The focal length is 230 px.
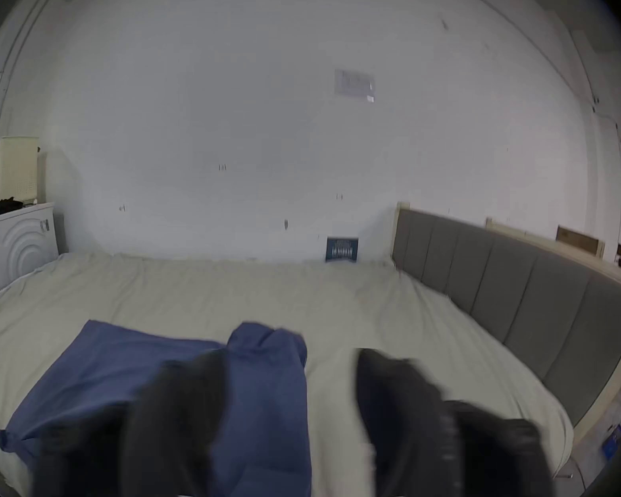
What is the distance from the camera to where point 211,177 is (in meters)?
1.044

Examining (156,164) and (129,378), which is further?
(156,164)

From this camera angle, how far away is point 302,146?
3.515ft

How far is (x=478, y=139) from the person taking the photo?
46.03 inches

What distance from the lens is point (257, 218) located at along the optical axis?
113.4 centimetres

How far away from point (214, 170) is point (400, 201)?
100.4 centimetres

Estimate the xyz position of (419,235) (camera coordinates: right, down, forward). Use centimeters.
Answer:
(48.0, -5.8, 92.1)

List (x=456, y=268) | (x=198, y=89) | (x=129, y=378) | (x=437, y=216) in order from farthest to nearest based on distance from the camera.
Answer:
(x=198, y=89) > (x=437, y=216) > (x=456, y=268) > (x=129, y=378)

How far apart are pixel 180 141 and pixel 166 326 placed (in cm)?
95.4

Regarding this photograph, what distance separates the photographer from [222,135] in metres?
0.996

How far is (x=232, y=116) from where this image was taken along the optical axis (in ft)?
3.203

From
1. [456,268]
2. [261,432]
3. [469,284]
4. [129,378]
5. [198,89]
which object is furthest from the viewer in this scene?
[198,89]

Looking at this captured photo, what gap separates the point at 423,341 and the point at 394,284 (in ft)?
1.207

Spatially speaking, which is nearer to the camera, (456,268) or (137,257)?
(456,268)

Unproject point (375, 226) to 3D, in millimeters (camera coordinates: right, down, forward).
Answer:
(366, -126, 1234)

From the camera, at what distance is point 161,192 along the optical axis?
3.340 ft

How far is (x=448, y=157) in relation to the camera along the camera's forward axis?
3.879 feet

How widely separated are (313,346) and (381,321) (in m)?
0.225

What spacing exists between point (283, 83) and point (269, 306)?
107.6cm

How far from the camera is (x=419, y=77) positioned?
40.37 inches

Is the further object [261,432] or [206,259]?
[206,259]

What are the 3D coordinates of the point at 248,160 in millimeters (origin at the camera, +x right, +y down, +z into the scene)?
(-308, -443, 1052)

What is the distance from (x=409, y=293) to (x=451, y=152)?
1.022 meters
